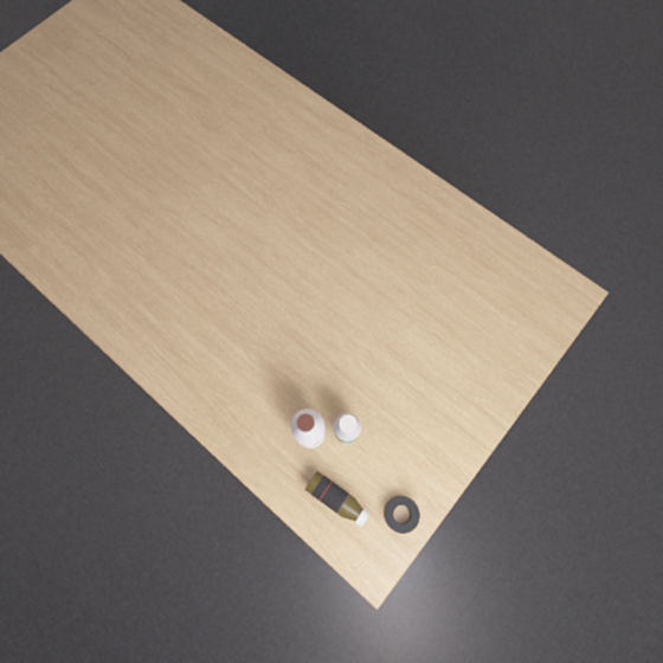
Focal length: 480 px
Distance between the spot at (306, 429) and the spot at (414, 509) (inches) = 11
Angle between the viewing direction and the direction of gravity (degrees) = 18
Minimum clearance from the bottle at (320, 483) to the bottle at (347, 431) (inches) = 3
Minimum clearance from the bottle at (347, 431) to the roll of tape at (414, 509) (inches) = 5
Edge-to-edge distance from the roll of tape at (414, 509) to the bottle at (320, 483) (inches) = 1
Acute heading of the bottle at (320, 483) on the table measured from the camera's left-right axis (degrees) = 35
